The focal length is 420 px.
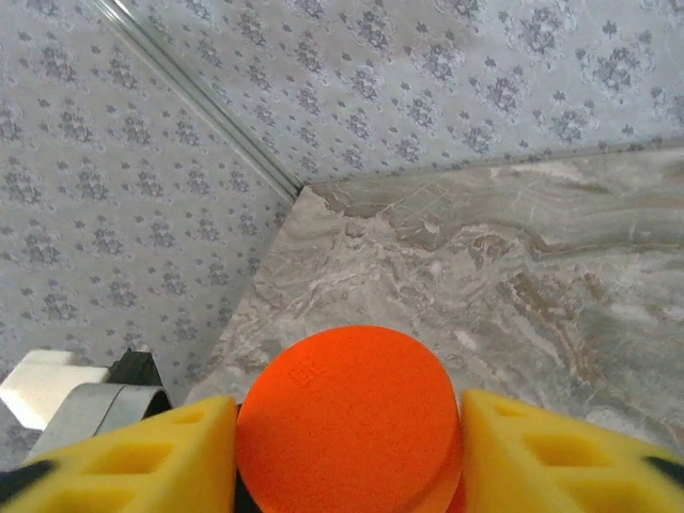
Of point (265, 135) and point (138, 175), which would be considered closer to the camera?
point (138, 175)

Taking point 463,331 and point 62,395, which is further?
point 463,331

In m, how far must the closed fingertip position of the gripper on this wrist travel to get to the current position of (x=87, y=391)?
0.067

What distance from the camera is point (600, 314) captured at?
1.285 feet

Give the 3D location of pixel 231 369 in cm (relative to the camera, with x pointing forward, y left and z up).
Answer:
(66.2, 17.8, -17.8)

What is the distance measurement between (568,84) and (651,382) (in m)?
0.312

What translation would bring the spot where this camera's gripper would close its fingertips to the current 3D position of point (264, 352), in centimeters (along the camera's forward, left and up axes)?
(54.5, 12.2, -11.0)

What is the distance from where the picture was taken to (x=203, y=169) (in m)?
0.762

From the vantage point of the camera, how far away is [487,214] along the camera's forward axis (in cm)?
53.9

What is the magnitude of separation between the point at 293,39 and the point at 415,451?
58.9 cm

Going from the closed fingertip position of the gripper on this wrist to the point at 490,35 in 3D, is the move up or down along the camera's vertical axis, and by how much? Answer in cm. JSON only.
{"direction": "up", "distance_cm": 27.2}

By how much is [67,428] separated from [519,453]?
0.323 feet

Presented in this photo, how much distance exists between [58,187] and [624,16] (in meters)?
0.717

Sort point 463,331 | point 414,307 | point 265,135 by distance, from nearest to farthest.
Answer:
point 463,331 → point 414,307 → point 265,135

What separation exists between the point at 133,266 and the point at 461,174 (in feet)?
1.771

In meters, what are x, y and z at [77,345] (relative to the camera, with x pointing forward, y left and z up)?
(0.628, 0.404, -0.135)

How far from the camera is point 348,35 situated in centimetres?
51.9

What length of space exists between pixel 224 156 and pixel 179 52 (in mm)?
188

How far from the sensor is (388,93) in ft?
1.878

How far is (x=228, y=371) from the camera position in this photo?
66.3 centimetres

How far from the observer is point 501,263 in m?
0.485

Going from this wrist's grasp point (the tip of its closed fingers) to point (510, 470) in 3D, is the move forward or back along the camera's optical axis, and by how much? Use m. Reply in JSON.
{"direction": "back", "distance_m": 0.024}

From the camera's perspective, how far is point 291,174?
87.1cm

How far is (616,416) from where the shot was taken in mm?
341

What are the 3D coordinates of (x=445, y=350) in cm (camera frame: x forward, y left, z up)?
(46.5, -11.3, -10.4)

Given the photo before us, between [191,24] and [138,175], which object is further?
[138,175]

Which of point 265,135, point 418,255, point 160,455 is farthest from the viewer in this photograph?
point 265,135
